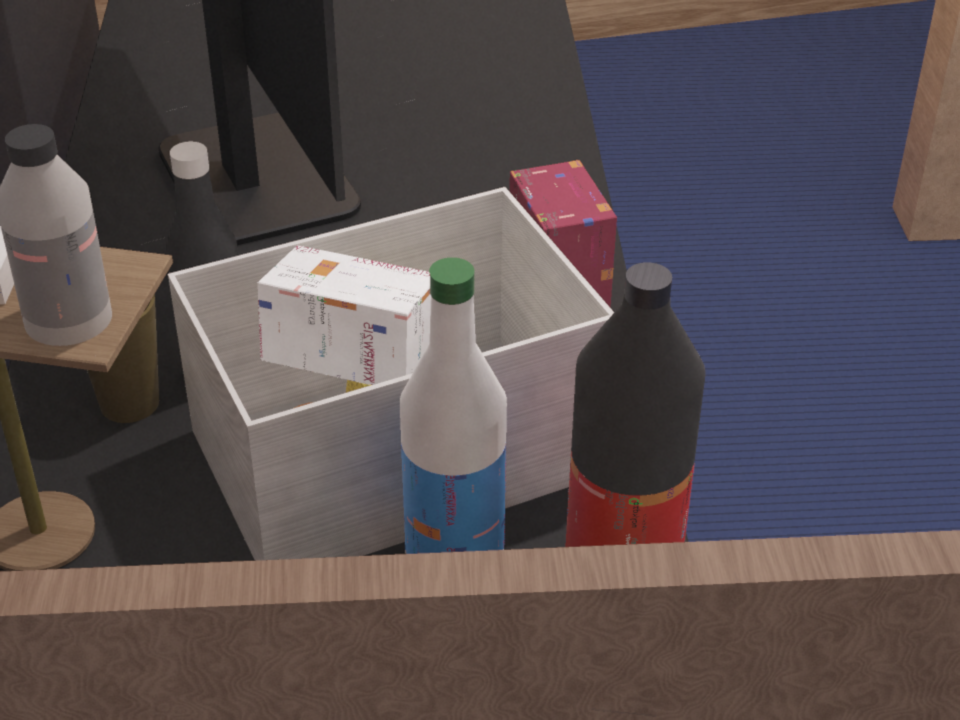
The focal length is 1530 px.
1. how far away is the monitor located at (303, 99) from the bottle located at (51, 242)
In m, please. Roughly is fine.
0.4
2. In three-dimensional space, how far apart are point (57, 140) and point (920, 399) in m? Roughly is fine.
1.5
3. What distance separates the monitor located at (303, 99) from the camera in m? Roughly is fine.
1.4
4. What's farther from the viewpoint: point (480, 343) or the bottle located at (51, 242)?
point (480, 343)
5. Point (920, 399): more than 2 metres from the lens or not?
yes
